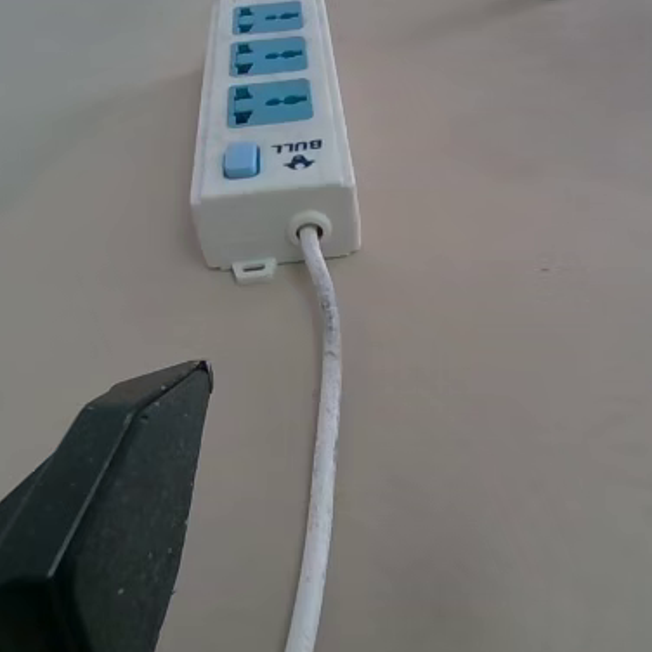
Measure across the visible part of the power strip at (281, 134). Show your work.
Real size: about 5.1 cm
Edge pixels: (197, 145), (343, 126)
Size in pixels = sqrt((343 - 197)^2 + (145 - 126)^2) = 147 px
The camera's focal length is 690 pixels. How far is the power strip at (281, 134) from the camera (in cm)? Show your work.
Depth = focal length * real size / size in pixels = 690 * 5.1 / 147 = 23.9 cm
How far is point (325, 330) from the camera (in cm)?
21.9
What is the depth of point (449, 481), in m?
0.18
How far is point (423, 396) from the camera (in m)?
0.20
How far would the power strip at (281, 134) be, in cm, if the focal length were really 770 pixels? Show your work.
Depth = focal length * real size / size in pixels = 770 * 5.1 / 147 = 26.7 cm
